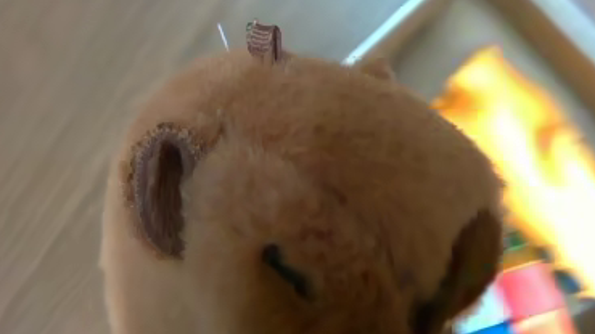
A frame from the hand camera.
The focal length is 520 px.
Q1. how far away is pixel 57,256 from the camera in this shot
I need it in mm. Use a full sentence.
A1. The distance between the lens and pixel 57,256 is 383 mm.

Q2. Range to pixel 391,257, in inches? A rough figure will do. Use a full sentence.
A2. The camera sees pixel 391,257 at a depth of 3 in.

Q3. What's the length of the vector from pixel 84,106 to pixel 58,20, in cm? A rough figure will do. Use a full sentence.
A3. Between pixel 84,106 and pixel 58,20, the distance is 6 cm.

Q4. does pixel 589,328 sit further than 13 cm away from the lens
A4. yes

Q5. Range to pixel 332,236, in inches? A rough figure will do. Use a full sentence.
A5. Pixel 332,236 sits 3 in from the camera.

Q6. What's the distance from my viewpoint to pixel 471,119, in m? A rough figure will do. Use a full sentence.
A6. Pixel 471,119 appears at a camera distance of 0.24 m.

